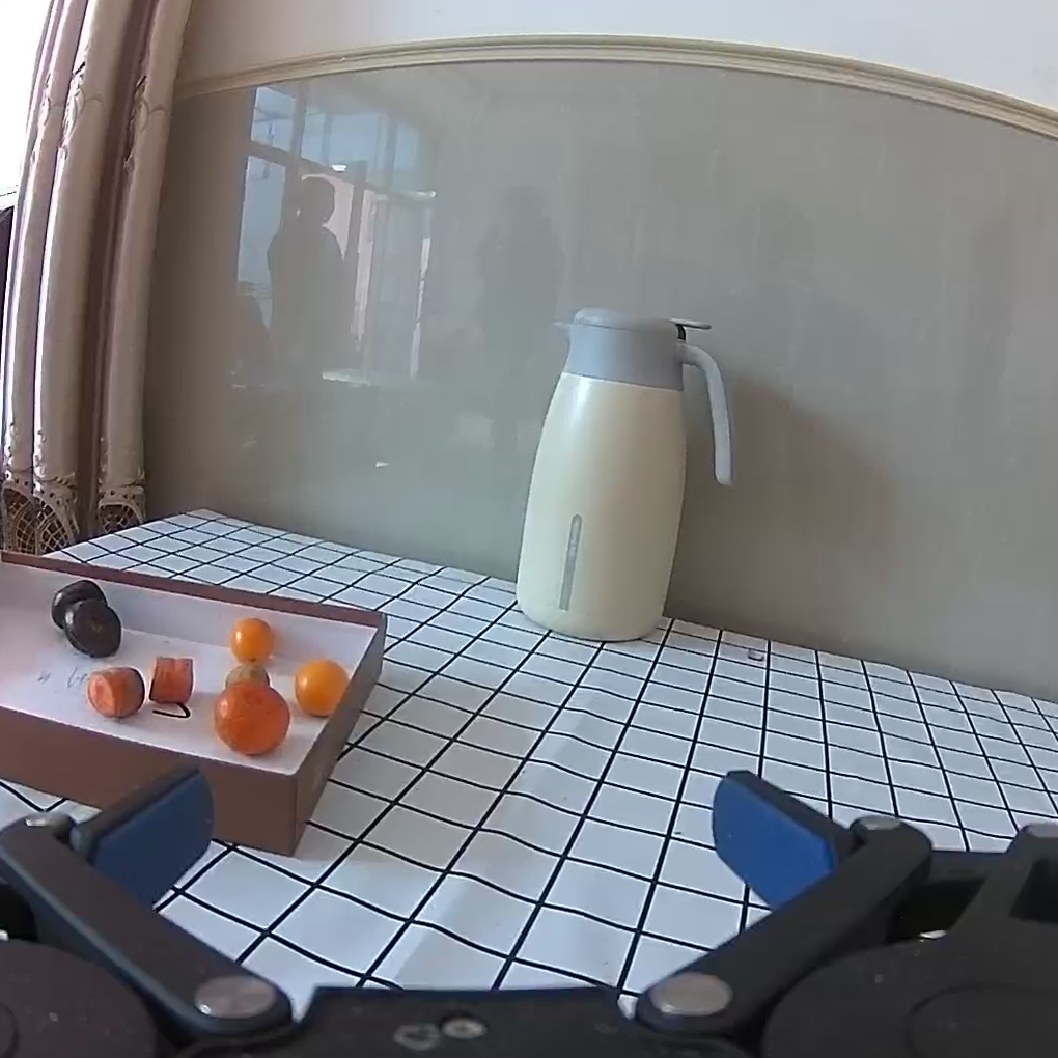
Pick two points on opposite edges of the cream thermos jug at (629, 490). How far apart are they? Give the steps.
Physical size ≈ 27.5 cm
Opposite edges: (602, 641), (661, 318)
Size in the image = √((661 - 602)² + (641 - 318)²) = 328 px
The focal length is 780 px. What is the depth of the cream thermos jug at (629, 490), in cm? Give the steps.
Distance = focal length · physical size / size in the image = 780 · 27.5 / 328 = 65.4 cm
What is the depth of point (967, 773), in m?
0.477
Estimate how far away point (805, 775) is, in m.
0.469
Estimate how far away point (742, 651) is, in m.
0.669
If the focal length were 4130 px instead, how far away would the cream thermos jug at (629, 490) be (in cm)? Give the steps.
Distance = focal length · physical size / size in the image = 4130 · 27.5 / 328 = 346.3 cm
